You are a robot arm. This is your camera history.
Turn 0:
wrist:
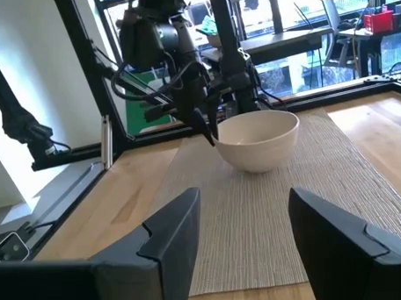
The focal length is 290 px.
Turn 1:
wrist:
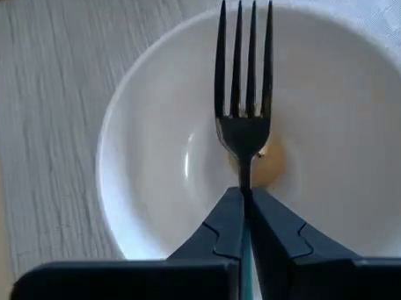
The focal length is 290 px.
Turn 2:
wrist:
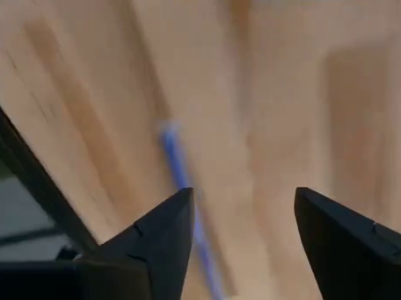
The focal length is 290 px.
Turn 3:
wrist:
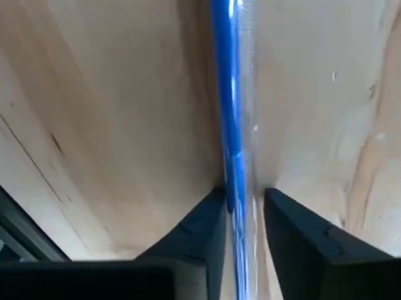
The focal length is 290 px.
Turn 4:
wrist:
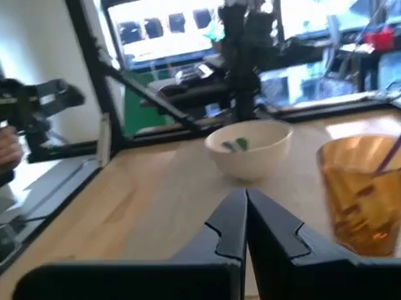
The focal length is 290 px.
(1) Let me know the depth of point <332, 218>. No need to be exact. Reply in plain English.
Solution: From the viewpoint of this photo, point <332, 218> is 28 cm away.
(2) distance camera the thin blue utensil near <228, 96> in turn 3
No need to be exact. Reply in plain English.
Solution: Seen from the camera, the thin blue utensil near <228, 96> in turn 3 lies at a depth of 8 cm.
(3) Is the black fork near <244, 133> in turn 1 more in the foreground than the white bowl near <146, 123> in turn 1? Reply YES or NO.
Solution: YES
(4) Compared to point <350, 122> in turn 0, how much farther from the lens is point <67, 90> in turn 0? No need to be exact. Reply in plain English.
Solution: Seen from the camera, point <67, 90> in turn 0 lies further off than point <350, 122> in turn 0 by about 264 cm.
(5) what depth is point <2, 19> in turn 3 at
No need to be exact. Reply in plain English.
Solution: Point <2, 19> in turn 3 appears at a camera distance of 8 cm.
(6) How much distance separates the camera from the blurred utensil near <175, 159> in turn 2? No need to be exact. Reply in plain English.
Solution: From where the picture was taken, the blurred utensil near <175, 159> in turn 2 is about 18 cm away.
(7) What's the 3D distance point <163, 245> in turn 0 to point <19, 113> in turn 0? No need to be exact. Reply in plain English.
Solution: A straight line from point <163, 245> in turn 0 to point <19, 113> in turn 0 would be 86 cm long.
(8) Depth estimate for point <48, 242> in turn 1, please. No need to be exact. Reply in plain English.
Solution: Along the camera's viewing axis, point <48, 242> in turn 1 is 21 cm out.
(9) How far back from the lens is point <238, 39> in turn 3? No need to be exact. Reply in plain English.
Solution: The z-distance from the camera to point <238, 39> in turn 3 is 7 cm.
